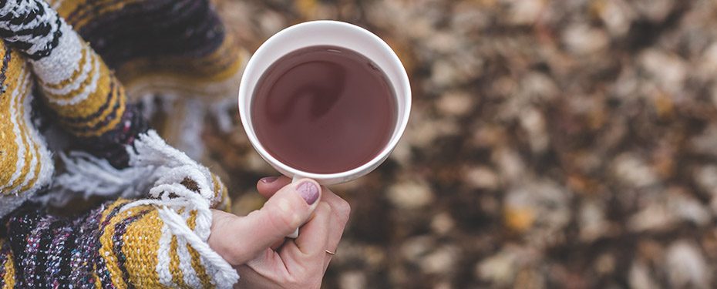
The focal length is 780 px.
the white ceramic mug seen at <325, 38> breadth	3.8 inches
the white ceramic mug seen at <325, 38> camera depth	18.1 inches
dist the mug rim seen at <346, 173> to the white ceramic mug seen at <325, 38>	3.7 inches
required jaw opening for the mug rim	3.6 inches
